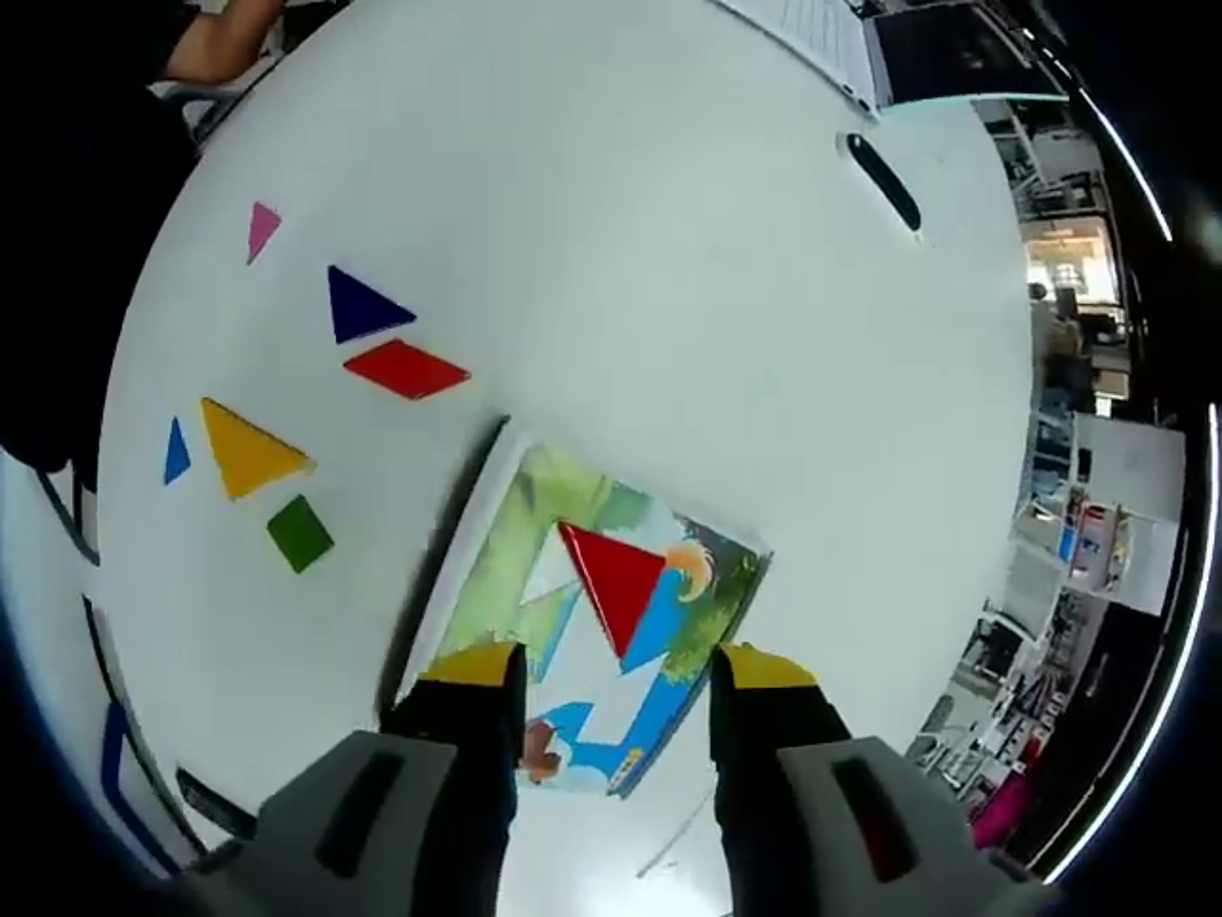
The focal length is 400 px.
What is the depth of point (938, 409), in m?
0.324
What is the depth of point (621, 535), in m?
0.194
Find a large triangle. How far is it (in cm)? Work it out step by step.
Pixel: (617, 572)
Edge pixels: (586, 592), (661, 557)
Size in pixels = sqrt((661 - 586)^2 + (592 - 557)^2) = 83 px
Actual size: about 4.2 cm
Depth = focal length * actual size / size in pixels = 400 * 4.2 / 83 = 20.2 cm
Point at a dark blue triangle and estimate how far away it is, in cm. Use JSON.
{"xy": [363, 314], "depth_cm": 15.7}
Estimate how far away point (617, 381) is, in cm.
20.4
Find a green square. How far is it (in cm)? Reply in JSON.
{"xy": [294, 526], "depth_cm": 15.6}
